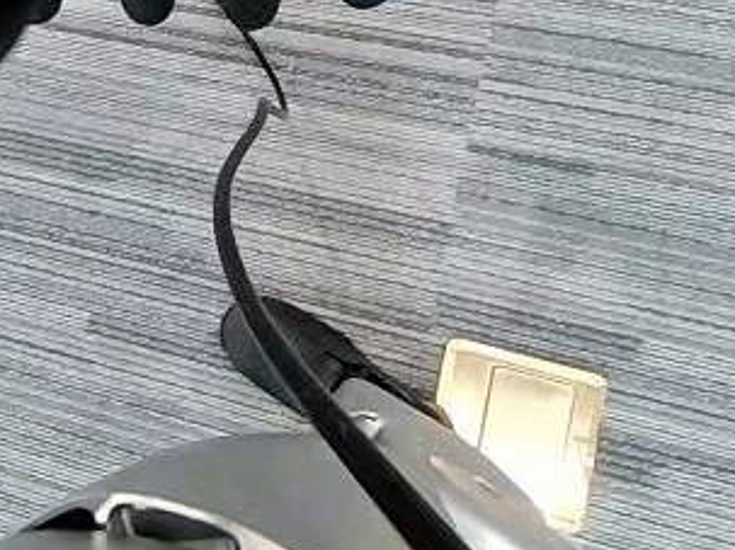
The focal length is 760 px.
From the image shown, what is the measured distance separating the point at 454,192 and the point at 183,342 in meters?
0.235

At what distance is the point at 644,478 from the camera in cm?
61.5

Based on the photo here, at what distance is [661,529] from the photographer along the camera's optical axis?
615 mm

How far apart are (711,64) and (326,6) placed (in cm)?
28.8

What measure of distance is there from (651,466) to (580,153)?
22.6 centimetres

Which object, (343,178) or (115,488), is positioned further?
(343,178)

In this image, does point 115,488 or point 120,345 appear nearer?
point 115,488

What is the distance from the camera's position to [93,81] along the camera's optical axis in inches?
22.39

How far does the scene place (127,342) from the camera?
0.554m

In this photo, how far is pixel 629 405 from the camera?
61.7cm

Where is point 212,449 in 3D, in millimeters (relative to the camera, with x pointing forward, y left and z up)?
(185, 37, -42)

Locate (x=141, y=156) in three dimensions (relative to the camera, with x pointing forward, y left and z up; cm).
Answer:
(56.4, 17.1, 9.0)

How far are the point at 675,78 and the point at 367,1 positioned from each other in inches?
19.54

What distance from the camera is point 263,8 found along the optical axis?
0.603 feet

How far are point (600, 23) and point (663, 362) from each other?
0.835 feet

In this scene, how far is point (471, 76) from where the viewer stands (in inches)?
24.12

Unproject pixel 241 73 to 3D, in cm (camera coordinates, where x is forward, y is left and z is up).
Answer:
(56.8, 9.4, 15.3)

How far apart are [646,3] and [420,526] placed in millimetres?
613

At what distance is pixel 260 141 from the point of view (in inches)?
23.45

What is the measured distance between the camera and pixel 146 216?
0.560 m
